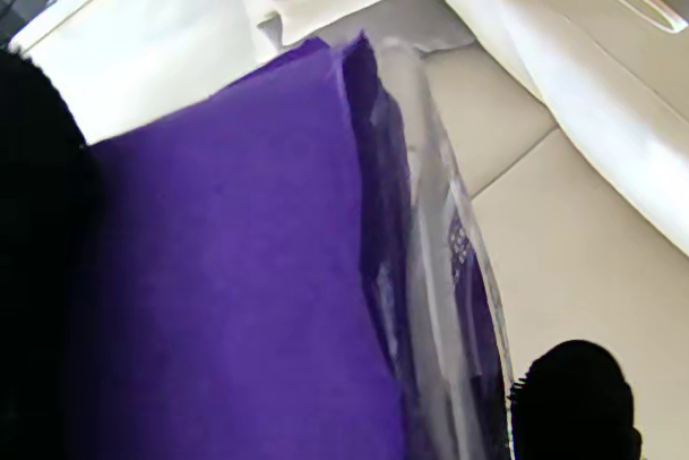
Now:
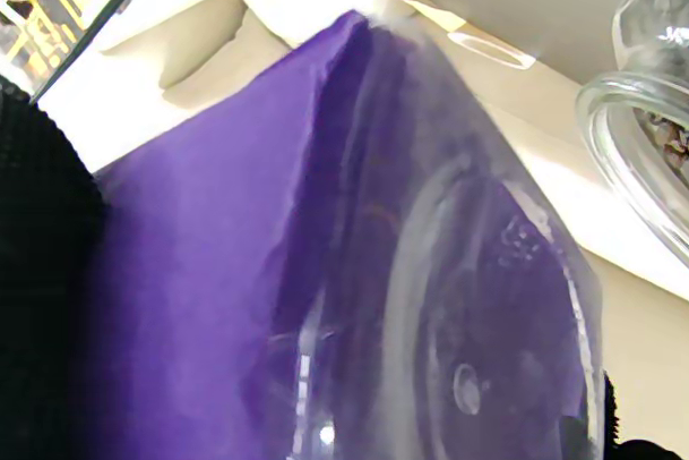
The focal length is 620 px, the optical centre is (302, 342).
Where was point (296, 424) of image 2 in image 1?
moved
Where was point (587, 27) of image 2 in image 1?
out of view
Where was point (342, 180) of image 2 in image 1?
moved
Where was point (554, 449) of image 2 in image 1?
on the gripper
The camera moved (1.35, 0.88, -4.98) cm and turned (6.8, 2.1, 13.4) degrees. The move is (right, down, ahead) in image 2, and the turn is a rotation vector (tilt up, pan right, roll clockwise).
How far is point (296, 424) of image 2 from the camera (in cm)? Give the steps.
Match in image 1: it moved, so can't triangulate
Depth ≈ 6.0 cm
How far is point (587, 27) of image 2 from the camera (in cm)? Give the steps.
Match in image 1: out of view, so can't triangulate
Depth ≈ 50.1 cm
